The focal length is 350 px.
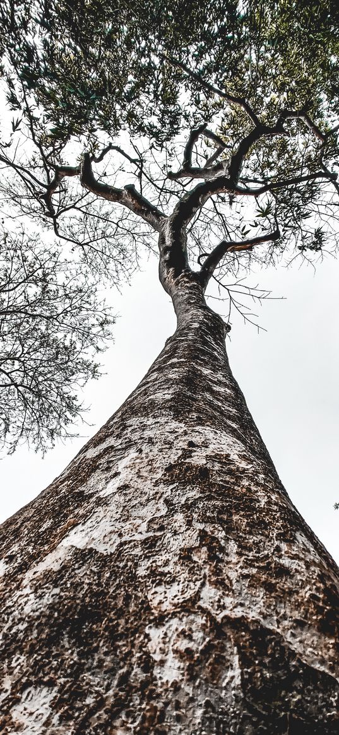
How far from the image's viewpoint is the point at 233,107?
573 cm

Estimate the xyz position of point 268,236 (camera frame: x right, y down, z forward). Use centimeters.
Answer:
(117, -155, 410)

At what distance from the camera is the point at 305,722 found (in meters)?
0.50

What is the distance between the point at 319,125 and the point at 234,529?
20.5ft

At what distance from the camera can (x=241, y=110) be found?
585 centimetres

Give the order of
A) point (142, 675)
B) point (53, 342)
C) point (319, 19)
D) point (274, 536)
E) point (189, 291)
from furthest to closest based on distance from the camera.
point (53, 342) > point (319, 19) > point (189, 291) > point (274, 536) > point (142, 675)

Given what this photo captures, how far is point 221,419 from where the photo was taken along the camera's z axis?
4.63ft

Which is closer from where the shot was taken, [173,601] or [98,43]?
[173,601]

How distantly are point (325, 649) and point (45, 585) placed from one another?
0.55 metres

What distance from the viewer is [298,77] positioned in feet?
15.3

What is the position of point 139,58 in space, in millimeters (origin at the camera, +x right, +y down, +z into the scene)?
(-394, -4111, 4613)

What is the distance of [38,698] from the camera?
21.9 inches

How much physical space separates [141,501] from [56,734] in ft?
1.50

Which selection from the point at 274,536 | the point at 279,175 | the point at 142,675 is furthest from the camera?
the point at 279,175

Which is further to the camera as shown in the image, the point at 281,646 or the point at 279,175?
the point at 279,175

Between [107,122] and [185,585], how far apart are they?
4.98 metres

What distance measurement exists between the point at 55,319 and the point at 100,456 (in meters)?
6.15

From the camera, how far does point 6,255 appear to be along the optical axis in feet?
19.8

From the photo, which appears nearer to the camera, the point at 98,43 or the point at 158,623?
the point at 158,623

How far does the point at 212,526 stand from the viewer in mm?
821

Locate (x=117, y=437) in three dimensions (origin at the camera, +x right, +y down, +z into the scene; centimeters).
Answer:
(-20, 26, 129)

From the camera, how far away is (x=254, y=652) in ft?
1.90

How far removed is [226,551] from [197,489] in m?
0.20
